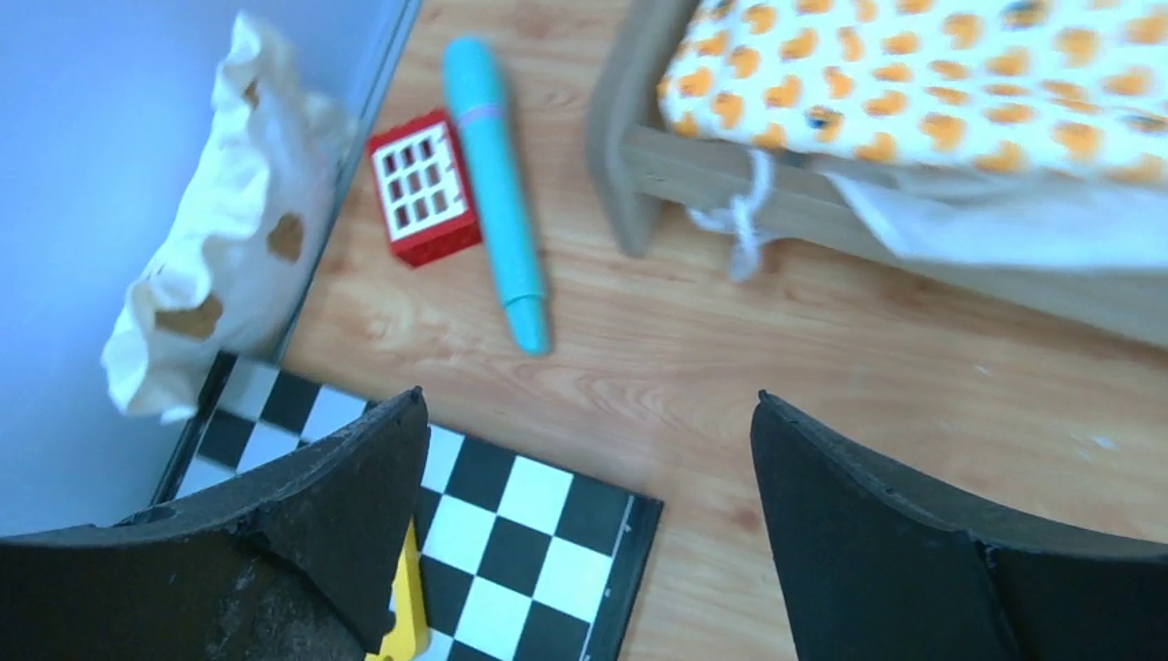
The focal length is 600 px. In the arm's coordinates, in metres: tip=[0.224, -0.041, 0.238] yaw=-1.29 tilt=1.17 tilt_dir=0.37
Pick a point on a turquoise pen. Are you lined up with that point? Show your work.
Turquoise pen: at (473, 76)
Spot straight below the gripper: (663, 461)
Error right in the image ~ -0.125 m
Error up in the image ~ 0.262 m
Image right, in the arm's axes = (cos(yaw), sin(yaw)) = (cos(-1.29), sin(-1.29)) = (0.277, -0.961)
Image up, in the arm's axes = (-sin(yaw), cos(yaw)) = (0.961, 0.277)
Move = error right * image right + error up * image up = -0.125 * (0.277, -0.961) + 0.262 * (0.961, 0.277) = (0.217, 0.193) m
New position = tip + move = (0.224, -0.041) + (0.217, 0.193) = (0.441, 0.152) m
Distance to move = sqrt(0.217**2 + 0.193**2) = 0.290 m
Lined up (within 0.02 m)? 0.290 >= 0.02, so no
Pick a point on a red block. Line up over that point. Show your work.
Red block: at (415, 154)
Spot straight below the gripper: (663, 461)
Error right in the image ~ -0.168 m
Error up in the image ~ 0.210 m
Image right, in the arm's axes = (cos(yaw), sin(yaw)) = (cos(-1.29), sin(-1.29)) = (0.277, -0.961)
Image up, in the arm's axes = (-sin(yaw), cos(yaw)) = (0.961, 0.277)
Move = error right * image right + error up * image up = -0.168 * (0.277, -0.961) + 0.210 * (0.961, 0.277) = (0.155, 0.220) m
New position = tip + move = (0.224, -0.041) + (0.155, 0.220) = (0.379, 0.179) m
Distance to move = sqrt(0.155**2 + 0.220**2) = 0.269 m
Lined up to begin with (within 0.02 m)? 0.269 >= 0.02, so no
